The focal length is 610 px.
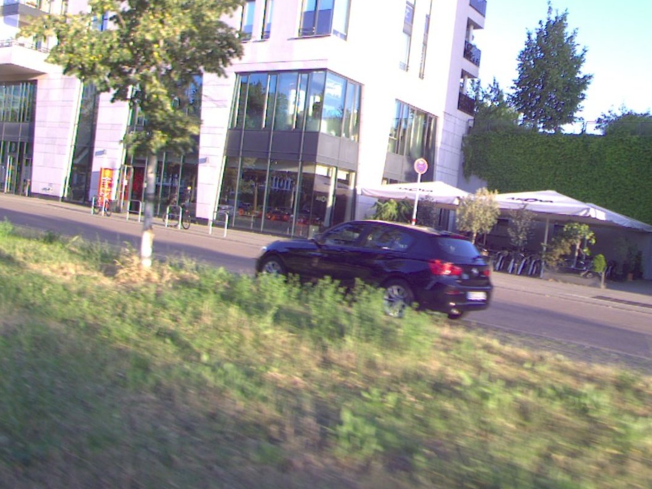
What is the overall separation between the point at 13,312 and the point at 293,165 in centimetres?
2084

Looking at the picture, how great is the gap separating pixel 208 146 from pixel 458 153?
13.7 m

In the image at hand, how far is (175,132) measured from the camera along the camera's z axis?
29.7ft

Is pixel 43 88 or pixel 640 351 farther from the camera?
pixel 43 88

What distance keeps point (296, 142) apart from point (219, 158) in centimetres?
468

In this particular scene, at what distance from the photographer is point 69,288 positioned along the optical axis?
27.4 feet

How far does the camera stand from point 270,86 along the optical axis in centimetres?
2757

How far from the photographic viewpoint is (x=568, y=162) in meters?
29.7

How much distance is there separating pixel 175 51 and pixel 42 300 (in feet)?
13.3

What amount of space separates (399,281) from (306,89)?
61.0 feet

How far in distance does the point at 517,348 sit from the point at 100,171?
31845mm

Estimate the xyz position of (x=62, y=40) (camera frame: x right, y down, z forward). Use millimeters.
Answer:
(-3590, -2733, 9162)

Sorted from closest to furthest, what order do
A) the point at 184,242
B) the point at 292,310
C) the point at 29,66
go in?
the point at 292,310 < the point at 184,242 < the point at 29,66

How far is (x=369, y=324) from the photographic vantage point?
6.55 meters

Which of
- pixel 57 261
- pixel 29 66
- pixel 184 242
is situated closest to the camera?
pixel 57 261

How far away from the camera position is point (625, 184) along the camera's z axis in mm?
27698

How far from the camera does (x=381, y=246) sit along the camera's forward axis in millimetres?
9424

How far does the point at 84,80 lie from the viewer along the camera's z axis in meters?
10.1

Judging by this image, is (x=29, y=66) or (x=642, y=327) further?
(x=29, y=66)

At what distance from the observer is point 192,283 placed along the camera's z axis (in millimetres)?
9422

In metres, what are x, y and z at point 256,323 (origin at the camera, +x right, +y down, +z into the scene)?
(-0.76, 0.86, 7.12)

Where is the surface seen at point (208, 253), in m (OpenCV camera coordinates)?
(-3.17, 0.24, 17.74)
